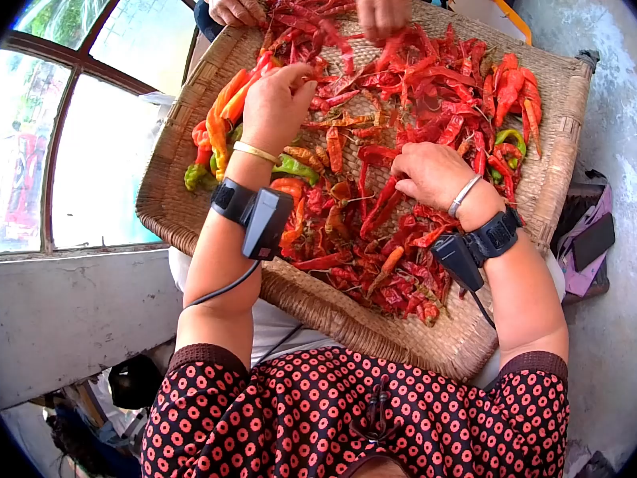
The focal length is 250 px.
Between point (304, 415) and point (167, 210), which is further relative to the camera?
point (167, 210)

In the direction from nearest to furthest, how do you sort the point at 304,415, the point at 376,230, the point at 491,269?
the point at 304,415 < the point at 491,269 < the point at 376,230

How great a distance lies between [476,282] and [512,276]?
0.042m

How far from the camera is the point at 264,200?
8.53 inches

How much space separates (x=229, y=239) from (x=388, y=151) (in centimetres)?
22.7

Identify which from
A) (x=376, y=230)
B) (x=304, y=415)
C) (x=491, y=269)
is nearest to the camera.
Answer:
(x=304, y=415)

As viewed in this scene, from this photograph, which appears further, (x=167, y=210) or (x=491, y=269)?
(x=167, y=210)

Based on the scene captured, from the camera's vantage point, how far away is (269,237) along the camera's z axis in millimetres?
227

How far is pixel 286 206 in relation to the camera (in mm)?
220

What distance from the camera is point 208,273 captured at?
24.0 cm

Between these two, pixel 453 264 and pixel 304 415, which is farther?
pixel 453 264

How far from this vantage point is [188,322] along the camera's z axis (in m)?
0.223

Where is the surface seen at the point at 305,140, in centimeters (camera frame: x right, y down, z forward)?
(-2.0, -15.2, 35.6)

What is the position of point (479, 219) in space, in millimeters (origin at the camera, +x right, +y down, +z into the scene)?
(154, -18, 198)

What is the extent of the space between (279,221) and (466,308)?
10.89 inches

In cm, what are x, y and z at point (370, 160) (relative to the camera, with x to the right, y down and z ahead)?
(7.3, -10.9, 32.5)

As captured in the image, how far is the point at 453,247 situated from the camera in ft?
0.707

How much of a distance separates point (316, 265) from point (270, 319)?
0.118 meters

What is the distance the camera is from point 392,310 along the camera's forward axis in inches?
13.97

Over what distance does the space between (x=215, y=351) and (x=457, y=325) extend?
30.8 centimetres

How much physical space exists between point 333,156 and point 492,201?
0.222 metres

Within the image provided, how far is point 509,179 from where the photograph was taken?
0.257 metres

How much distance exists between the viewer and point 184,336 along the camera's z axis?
0.708ft
